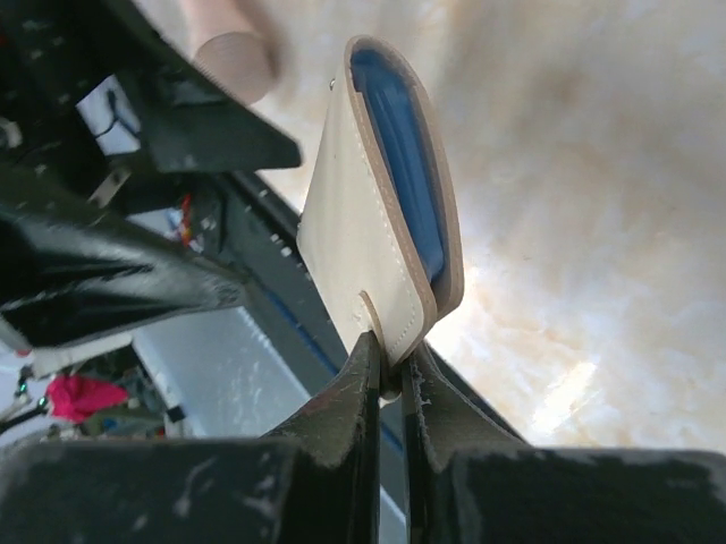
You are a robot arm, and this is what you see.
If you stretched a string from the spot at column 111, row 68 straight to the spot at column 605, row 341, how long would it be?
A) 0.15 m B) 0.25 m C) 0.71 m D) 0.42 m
B

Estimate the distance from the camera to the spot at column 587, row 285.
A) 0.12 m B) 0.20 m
B

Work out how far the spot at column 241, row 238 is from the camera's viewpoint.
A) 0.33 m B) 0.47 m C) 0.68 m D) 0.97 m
B

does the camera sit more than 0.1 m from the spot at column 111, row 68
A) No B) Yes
B

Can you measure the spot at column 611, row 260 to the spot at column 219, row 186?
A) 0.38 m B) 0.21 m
A

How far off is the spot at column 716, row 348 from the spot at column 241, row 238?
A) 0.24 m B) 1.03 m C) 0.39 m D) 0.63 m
C

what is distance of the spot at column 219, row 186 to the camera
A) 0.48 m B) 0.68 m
A

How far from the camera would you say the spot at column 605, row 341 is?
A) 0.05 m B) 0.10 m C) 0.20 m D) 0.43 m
C

